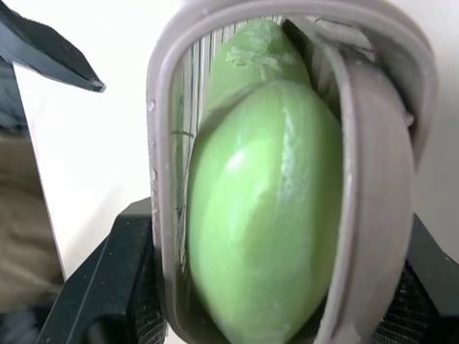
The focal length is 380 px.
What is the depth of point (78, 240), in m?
0.24
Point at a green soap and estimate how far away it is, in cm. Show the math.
Location: (260, 214)
Edges: (188, 214), (338, 220)
Size in the image = √((338 - 188)² + (220 - 214)²) = 150 px
Physical size ≈ 2.3 cm
Depth = focal length × physical size / size in the image = 380 × 2.3 / 150 = 5.8 cm
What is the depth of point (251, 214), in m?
0.05
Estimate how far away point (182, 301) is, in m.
0.07
